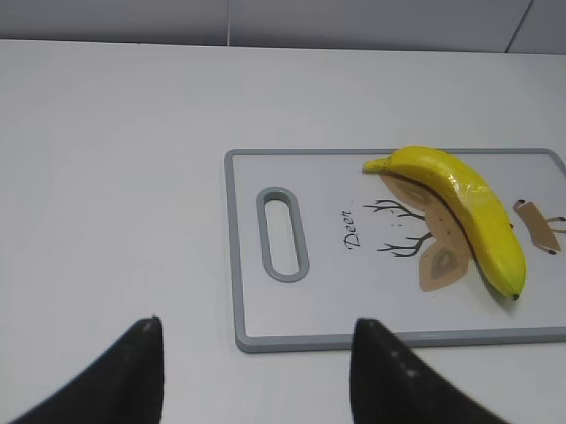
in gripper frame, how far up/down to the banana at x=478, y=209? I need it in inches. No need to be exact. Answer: Down: 3 inches.
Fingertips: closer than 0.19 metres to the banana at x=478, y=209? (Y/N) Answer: N
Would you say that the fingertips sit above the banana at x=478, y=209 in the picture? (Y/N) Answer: N.
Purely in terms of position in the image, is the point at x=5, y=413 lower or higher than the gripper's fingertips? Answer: Lower.
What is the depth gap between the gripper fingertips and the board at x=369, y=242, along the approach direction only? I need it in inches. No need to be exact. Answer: Approximately 12 inches.
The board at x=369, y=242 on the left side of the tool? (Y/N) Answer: N
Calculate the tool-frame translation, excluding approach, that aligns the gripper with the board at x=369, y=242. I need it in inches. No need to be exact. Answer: Right: 4 inches, down: 4 inches.
